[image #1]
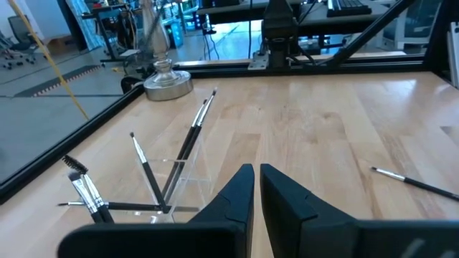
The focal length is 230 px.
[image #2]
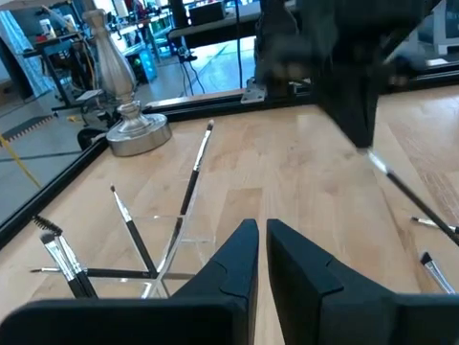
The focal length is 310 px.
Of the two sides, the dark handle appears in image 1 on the right.
